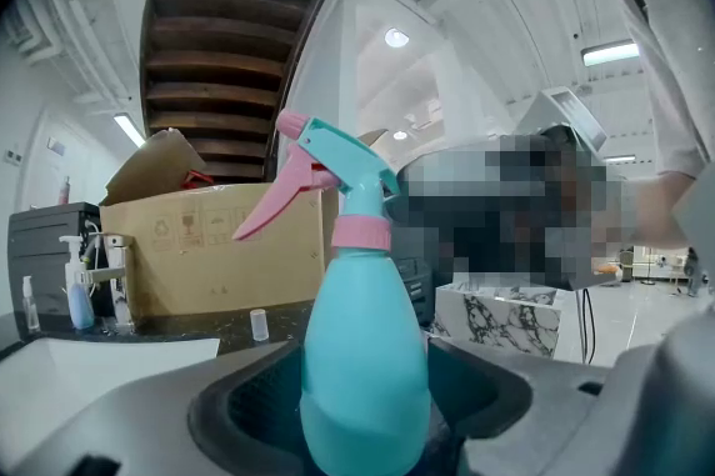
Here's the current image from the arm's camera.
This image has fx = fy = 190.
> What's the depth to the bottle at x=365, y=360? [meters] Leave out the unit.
0.069
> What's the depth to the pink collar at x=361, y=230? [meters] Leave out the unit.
0.080
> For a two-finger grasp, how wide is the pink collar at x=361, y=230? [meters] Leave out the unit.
0.014
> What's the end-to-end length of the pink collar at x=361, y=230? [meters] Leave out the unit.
0.026
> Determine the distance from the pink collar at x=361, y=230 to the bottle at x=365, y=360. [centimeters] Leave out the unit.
5.4
